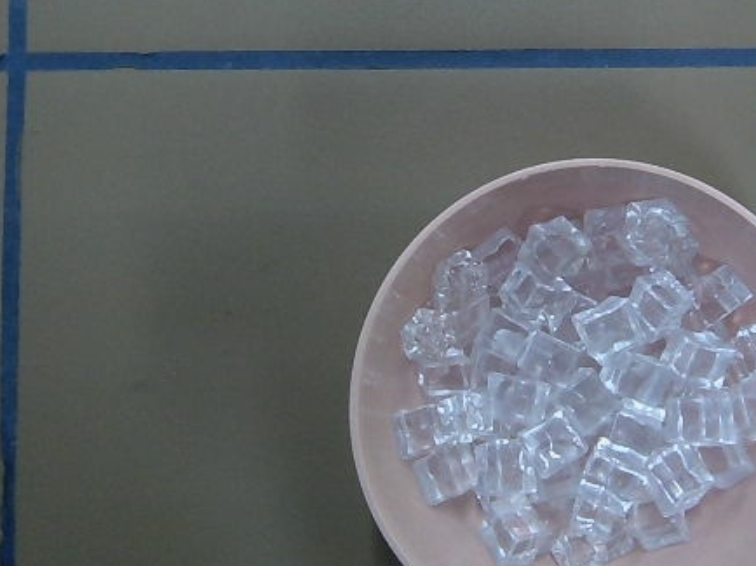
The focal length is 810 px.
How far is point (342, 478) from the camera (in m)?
0.421
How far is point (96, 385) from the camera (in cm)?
42.3
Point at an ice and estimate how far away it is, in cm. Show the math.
Location: (448, 471)
Edges: (418, 483), (473, 461)
Size in the image = √((473 - 418)² + (483 - 461)²) = 59 px
True size ≈ 2.7 cm
Distance = focal length · true size / size in the image = 810 · 2.7 / 59 = 37.1 cm
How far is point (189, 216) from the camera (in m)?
0.426
